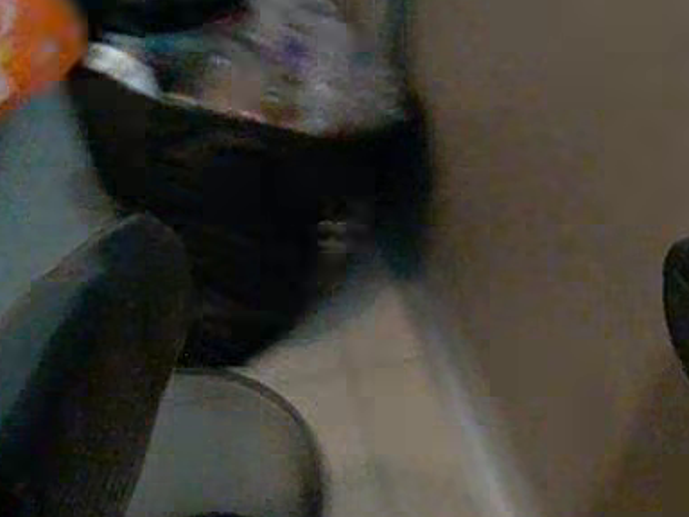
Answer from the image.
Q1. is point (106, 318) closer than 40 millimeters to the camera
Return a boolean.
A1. false

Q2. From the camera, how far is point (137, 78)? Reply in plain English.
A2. The camera is 911 millimeters from point (137, 78).

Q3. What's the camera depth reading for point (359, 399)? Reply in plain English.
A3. It's about 935 millimeters away.

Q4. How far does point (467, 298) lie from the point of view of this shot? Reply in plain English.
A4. 896 millimeters, roughly.

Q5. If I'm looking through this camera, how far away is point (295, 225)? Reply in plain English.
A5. 901 millimeters from the camera.

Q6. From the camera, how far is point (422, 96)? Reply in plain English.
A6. That's 925 millimeters.

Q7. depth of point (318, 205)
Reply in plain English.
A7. Roughly 899 millimeters from the viewpoint.

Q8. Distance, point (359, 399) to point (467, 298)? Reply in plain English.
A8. Just about 185 millimeters.

